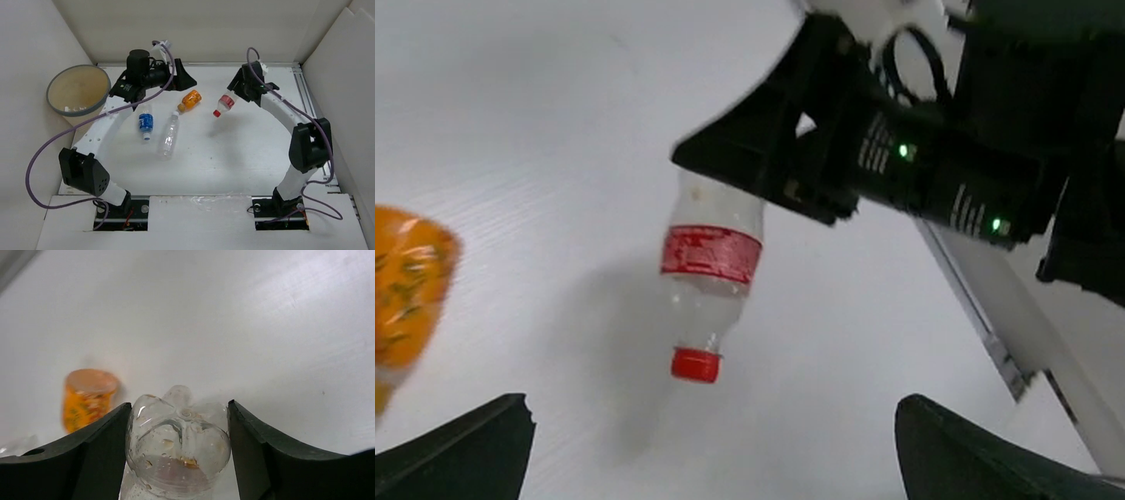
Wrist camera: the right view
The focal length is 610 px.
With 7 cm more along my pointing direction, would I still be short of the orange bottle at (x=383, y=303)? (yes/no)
yes

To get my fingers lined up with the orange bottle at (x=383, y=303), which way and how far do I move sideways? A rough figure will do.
left 19 cm

